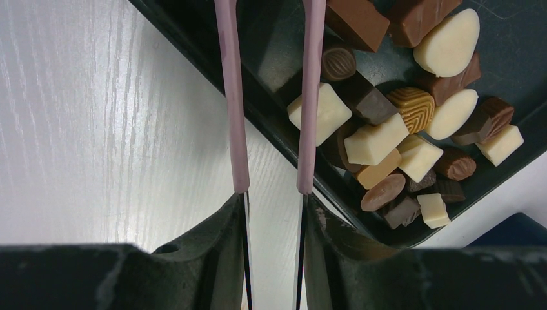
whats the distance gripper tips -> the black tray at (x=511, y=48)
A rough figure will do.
19 cm
